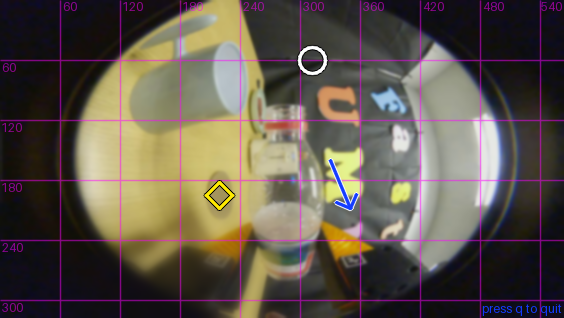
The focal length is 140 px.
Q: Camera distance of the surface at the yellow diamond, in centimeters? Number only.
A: 25.2
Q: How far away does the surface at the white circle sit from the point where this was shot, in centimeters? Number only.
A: 81.8
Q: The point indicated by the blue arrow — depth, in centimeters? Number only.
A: 84.5
